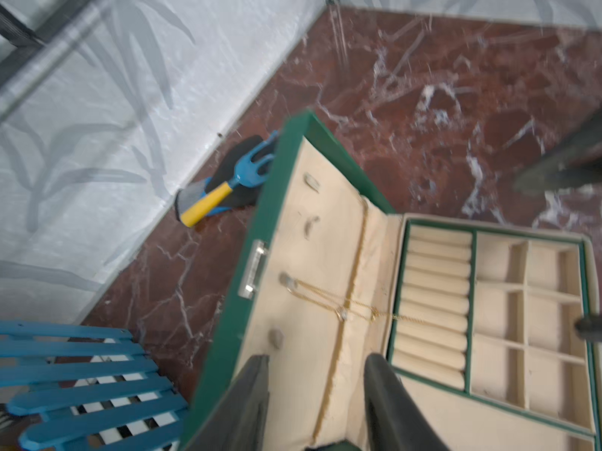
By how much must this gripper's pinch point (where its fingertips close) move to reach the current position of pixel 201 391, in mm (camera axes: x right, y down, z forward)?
(-59, 35, 47)

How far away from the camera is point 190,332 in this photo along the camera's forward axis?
0.392 m

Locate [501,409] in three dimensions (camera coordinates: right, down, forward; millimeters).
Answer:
(170, 145, 205)

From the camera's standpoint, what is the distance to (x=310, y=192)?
212 millimetres

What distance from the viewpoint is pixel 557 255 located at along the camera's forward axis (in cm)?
23.8

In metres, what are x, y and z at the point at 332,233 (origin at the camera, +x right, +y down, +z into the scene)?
(0.029, 0.007, 0.232)

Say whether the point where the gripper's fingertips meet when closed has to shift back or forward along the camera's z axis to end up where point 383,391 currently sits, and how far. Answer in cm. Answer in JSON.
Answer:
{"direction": "back", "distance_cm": 2.3}

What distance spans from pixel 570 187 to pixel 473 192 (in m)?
0.205

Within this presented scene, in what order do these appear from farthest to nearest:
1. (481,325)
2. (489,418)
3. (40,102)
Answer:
1. (40,102)
2. (481,325)
3. (489,418)

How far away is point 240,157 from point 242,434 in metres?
0.435

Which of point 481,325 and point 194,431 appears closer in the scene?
point 194,431

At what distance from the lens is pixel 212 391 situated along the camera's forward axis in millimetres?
139

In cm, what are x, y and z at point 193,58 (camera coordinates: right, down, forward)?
(-19.7, -29.1, 47.9)

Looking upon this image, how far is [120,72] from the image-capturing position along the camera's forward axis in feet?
1.348

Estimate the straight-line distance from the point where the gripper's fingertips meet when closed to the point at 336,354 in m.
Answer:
0.157

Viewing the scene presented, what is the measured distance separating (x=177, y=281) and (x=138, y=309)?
3.09 inches

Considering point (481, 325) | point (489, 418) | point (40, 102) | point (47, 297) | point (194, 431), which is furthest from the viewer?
point (47, 297)

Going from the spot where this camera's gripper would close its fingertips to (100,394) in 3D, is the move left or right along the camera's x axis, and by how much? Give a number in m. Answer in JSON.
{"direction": "left", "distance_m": 0.221}

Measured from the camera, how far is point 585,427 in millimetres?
184

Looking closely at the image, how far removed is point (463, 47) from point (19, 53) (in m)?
0.642

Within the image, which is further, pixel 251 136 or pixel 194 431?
pixel 251 136

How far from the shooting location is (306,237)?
20.7cm

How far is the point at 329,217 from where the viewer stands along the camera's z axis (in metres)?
0.228

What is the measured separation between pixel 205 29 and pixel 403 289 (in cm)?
53.7

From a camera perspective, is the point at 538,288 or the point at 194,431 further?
the point at 538,288

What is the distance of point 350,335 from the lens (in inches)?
9.60

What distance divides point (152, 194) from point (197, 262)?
0.186 metres
